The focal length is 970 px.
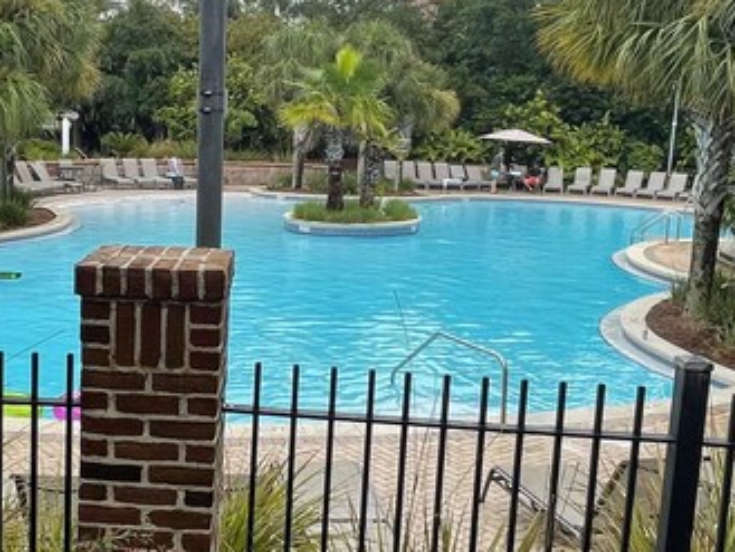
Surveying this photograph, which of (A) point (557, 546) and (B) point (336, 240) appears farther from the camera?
(B) point (336, 240)

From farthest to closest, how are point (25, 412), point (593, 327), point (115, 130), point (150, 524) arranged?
point (115, 130) → point (593, 327) → point (25, 412) → point (150, 524)

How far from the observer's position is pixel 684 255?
19.9 meters

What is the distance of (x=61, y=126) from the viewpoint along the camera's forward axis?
33.6m

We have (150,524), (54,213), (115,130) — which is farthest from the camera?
(115,130)

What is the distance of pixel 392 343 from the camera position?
13399 mm

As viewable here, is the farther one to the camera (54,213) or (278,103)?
(278,103)

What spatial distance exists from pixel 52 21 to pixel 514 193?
60.7 feet

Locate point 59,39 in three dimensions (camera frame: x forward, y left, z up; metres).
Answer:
(18.87, 6.25, 4.82)

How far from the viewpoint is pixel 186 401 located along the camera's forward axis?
9.35 feet

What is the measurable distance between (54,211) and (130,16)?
15.1 meters

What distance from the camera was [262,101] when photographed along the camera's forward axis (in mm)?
30127

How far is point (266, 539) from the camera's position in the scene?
3.85 meters

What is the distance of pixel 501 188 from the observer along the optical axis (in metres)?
34.2

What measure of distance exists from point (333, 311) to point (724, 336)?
5.78 metres

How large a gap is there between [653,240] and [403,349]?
12.1m

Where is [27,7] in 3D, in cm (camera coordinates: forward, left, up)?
(1843, 676, 536)

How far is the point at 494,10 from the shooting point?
38.6m

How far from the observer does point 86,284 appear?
272cm

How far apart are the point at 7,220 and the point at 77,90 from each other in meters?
3.36

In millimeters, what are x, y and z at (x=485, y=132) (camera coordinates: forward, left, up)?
(38131, -4507, 5560)

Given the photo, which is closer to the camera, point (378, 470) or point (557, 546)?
point (557, 546)

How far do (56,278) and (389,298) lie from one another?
18.6ft
